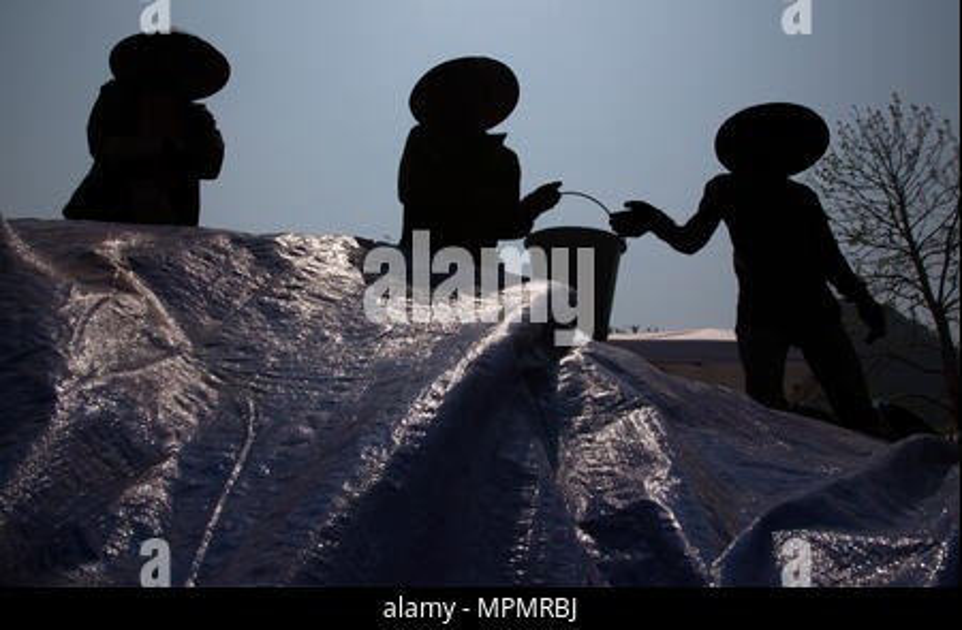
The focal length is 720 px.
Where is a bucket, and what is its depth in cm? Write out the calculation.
Position in the image: (603, 261)
Edge pixels: (563, 193), (606, 338)
Size in the image = sqrt((606 - 563)^2 + (338 - 193)^2) = 151 px
Physical size ≈ 50.5 cm
Depth = focal length * physical size / size in the image = 720 * 50.5 / 151 = 240.8 cm
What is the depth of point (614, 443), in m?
1.09
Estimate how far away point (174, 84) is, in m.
2.27
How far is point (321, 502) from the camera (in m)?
0.90
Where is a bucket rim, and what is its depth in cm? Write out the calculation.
Position in the image: (576, 231)
Edge pixels: (529, 235), (623, 238)
Size in the image = sqrt((623 - 529)^2 + (238 - 235)^2) = 94 px
Physical size ≈ 31.1 cm
Depth = focal length * physical size / size in the image = 720 * 31.1 / 94 = 238.2 cm
